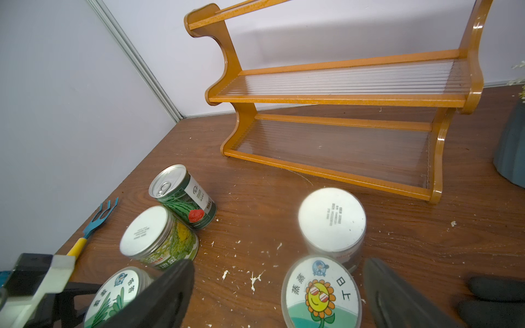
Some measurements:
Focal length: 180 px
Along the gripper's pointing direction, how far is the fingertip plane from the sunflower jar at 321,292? The sunflower jar at 321,292 lies ahead of the gripper tips, along the gripper axis, by 5.9 centimetres.
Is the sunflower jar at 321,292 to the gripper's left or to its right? The sunflower jar at 321,292 is positioned to the gripper's right.
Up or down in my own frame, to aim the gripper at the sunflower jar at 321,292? In the gripper frame, the vertical direction toward the sunflower jar at 321,292 is down.
